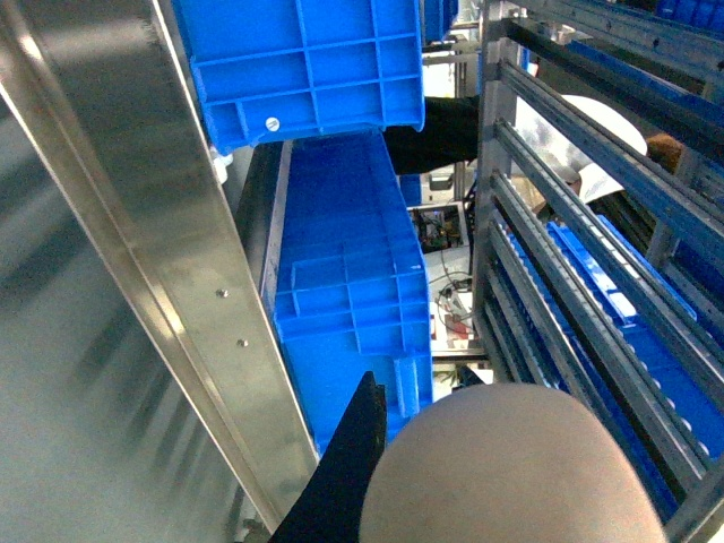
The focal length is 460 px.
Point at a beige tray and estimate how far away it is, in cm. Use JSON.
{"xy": [509, 474], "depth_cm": 6.7}
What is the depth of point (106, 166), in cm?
27.8
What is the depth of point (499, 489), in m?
0.07
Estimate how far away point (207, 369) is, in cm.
39.2
